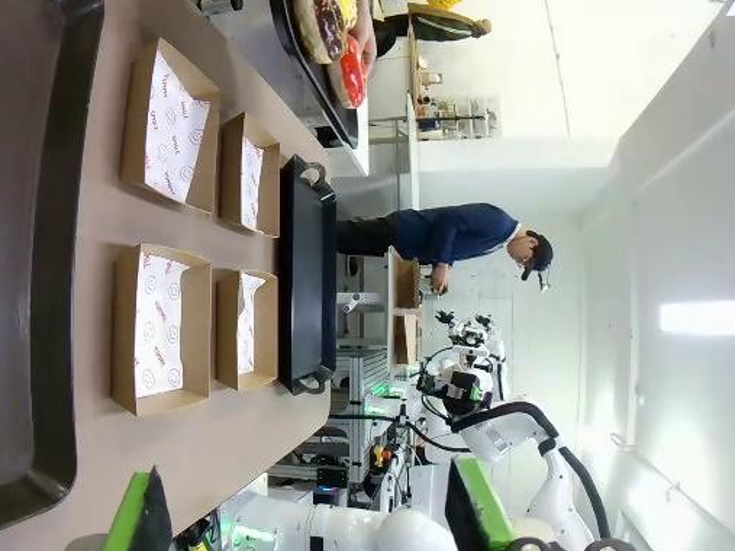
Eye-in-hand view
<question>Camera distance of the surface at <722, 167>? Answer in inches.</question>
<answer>~98.0 in</answer>
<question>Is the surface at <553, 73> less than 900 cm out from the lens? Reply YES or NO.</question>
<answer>YES</answer>
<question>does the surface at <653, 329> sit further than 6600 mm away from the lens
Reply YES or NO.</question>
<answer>NO</answer>
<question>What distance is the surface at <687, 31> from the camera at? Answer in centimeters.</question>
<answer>~397.5 cm</answer>
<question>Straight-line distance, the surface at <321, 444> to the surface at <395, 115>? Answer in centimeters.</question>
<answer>~296.1 cm</answer>
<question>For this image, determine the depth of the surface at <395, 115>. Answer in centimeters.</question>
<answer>~438.5 cm</answer>
